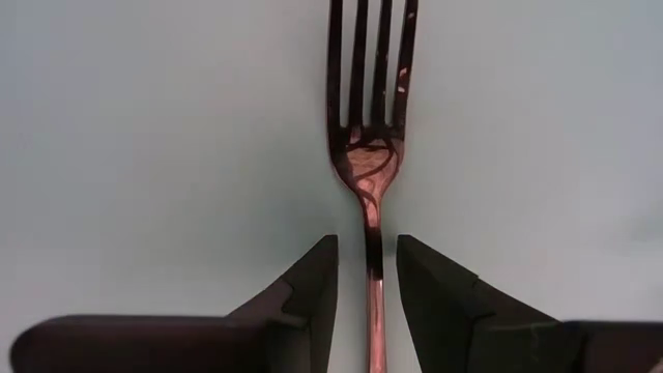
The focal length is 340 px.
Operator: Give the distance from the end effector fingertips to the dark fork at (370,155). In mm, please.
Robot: 30 mm
